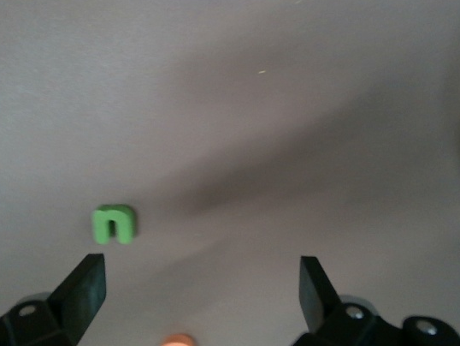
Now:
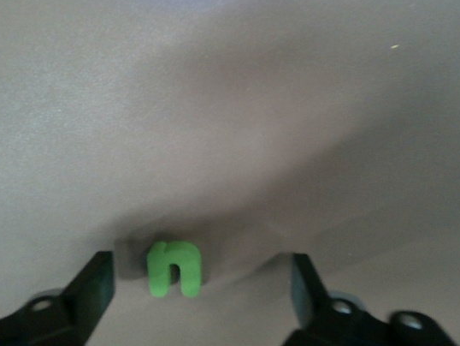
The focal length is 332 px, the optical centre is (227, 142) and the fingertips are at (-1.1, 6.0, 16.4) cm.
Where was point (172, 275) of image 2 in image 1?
[110, 228]
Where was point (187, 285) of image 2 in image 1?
[123, 235]
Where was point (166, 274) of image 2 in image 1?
[106, 227]
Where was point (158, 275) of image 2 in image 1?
[100, 228]
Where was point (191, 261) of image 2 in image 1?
[124, 218]
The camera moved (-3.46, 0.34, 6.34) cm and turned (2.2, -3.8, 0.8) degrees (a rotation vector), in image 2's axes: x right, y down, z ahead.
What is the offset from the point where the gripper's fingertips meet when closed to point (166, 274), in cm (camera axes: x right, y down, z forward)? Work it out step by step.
Same point in image 1: (106, 227)
Lens distortion: small
Without the rotation = (106, 227) rotated by (-2.2, 3.8, -0.8) degrees = (131, 240)
Parallax in x = 131 - 166 = -35 px
Pixels from centre = 131 - 227 = -96 px
Depth = (focal length * move right - pixels from centre * move ahead) / parallax = (332 * (-3.46) - (-96) * 6.34) / (-35) = (-1148.72 - (-608.64)) / (-35) = -540.08 / (-35) = 15.4 cm
Right of the camera = (x - centre x) * depth / focal length = (166 - 227) * 15.4 / 332 = -2.8 cm
Down from the camera = (y - centre y) * depth / focal length = (274 - 142) * 15.4 / 332 = 6.1 cm
From the fingertips = (right, down, depth) - fingertips = (-2.8, 6.1, 15.4) - (-1.1, 6.0, 16.4) = (-1.7, 0.1, -1.0) cm
If I closed now, would that point be between the fingertips? yes
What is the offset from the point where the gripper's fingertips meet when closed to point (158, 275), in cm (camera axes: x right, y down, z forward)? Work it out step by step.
Same point in image 1: (100, 228)
Lens distortion: small
Without the rotation = (100, 228) rotated by (-2.2, 3.8, -0.8) degrees = (125, 241)
Parallax in y = 241 - 275 = -34 px
Pixels from centre = 241 - 142 = 99 px
Depth = (focal length * move down - pixels from centre * move ahead) / parallax = (332 * 0.34 - 99 * 6.34) / (-34) = (112.88 - 627.66) / (-34) = -514.78 / (-34) = 15.1 cm
Right of the camera = (x - centre x) * depth / focal length = (158 - 227) * 15.1 / 332 = -3.1 cm
Down from the camera = (y - centre y) * depth / focal length = (275 - 142) * 15.1 / 332 = 6.0 cm
From the fingertips = (right, down, depth) - fingertips = (-3.1, 6.0, 15.1) - (-1.1, 6.0, 16.4) = (-2.0, 0.0, -1.3) cm
If I closed now, would that point be between the fingertips? maybe
